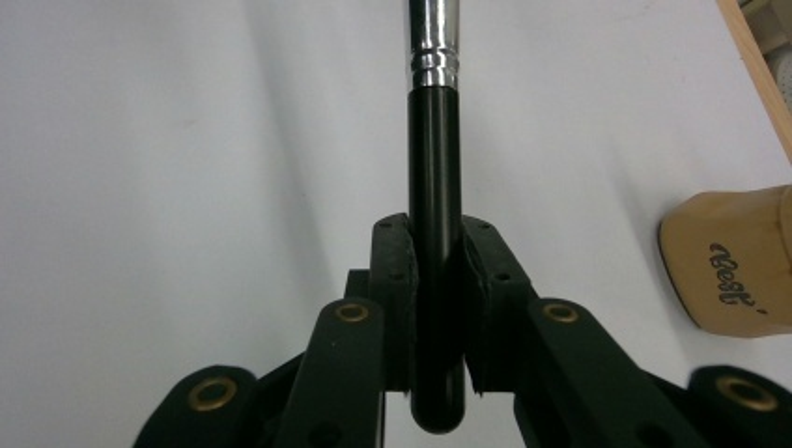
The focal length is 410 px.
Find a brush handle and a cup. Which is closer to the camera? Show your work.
Brush handle: at (436, 234), depth ≈ 8.4 cm
Cup: at (738, 271), depth ≈ 20.3 cm
Depths: 8.4 < 20.3
Closer: brush handle
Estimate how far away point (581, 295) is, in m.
0.213
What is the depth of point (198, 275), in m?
0.148
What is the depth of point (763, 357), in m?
0.256
